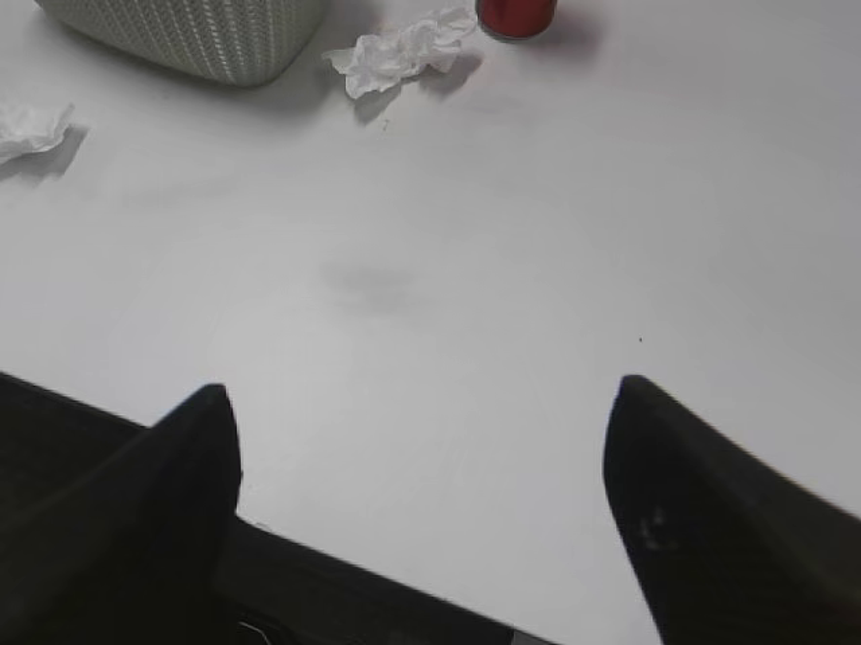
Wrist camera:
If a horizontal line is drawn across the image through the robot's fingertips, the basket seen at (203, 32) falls above it.
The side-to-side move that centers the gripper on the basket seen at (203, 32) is 12 cm to the left.
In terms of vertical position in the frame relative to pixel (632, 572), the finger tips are further up.
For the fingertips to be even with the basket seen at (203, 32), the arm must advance 30 cm.
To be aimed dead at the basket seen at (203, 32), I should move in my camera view up.
